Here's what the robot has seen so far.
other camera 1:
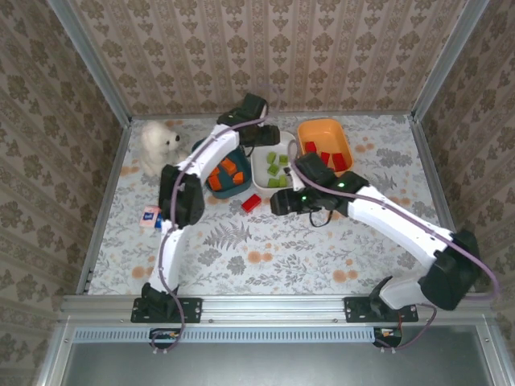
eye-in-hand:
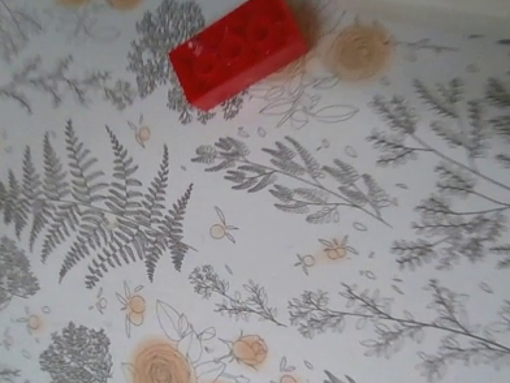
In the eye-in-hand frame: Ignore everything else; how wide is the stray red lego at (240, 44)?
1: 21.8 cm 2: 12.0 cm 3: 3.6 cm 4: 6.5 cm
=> 3
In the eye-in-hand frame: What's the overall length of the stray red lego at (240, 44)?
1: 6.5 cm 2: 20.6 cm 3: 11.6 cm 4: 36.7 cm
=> 1
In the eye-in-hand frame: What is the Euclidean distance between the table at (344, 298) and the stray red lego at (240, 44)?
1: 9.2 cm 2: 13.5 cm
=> 2
